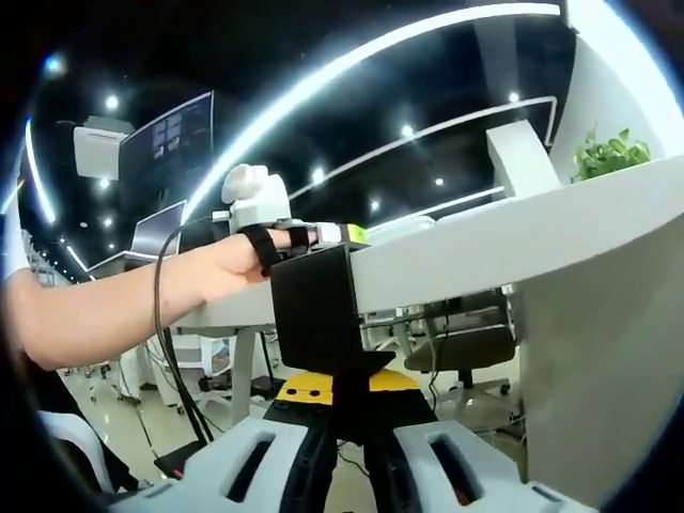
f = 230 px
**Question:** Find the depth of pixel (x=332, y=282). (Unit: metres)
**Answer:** 0.09 meters

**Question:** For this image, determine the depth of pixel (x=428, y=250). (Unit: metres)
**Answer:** 0.07 meters

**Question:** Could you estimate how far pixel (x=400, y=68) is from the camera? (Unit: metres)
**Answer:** 1.85 meters

